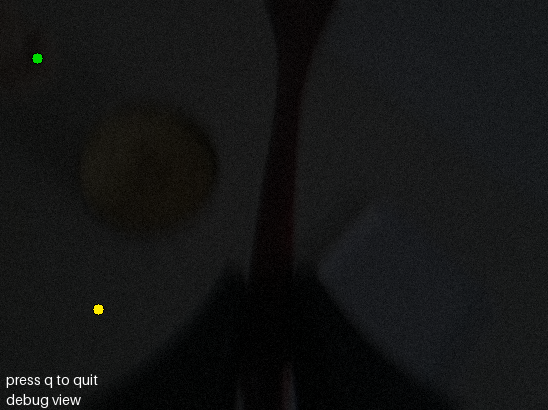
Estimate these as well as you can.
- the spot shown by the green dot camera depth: 341 millimeters
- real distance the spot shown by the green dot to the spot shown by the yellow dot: 240 millimeters
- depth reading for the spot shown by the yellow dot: 423 millimeters
